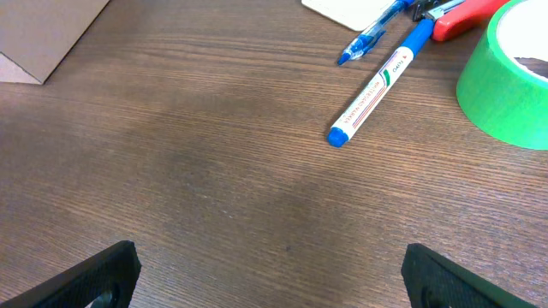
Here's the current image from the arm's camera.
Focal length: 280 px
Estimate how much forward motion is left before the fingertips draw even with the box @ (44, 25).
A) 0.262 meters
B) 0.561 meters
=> A
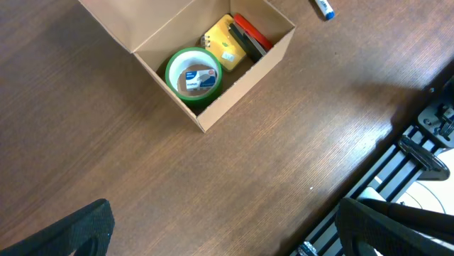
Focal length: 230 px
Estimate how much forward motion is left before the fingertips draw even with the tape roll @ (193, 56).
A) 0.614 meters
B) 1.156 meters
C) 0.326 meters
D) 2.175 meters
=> C
